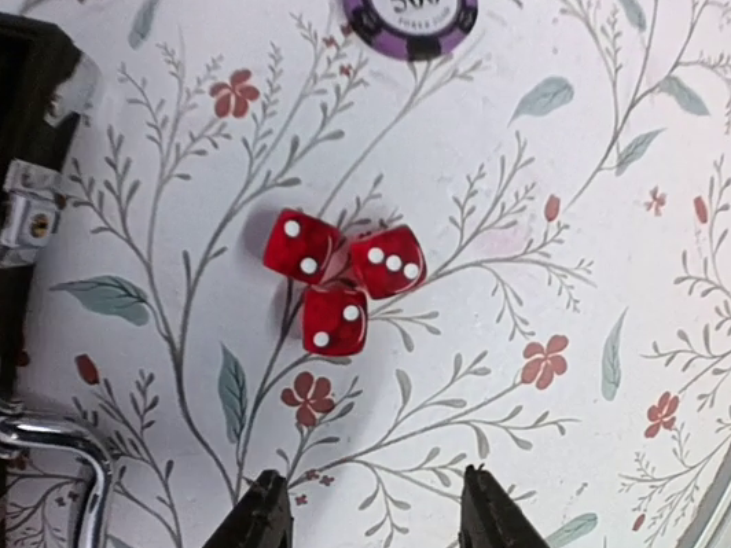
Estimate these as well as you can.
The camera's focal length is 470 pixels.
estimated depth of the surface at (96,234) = 5 inches
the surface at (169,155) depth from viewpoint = 5 inches
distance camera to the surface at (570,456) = 6 inches
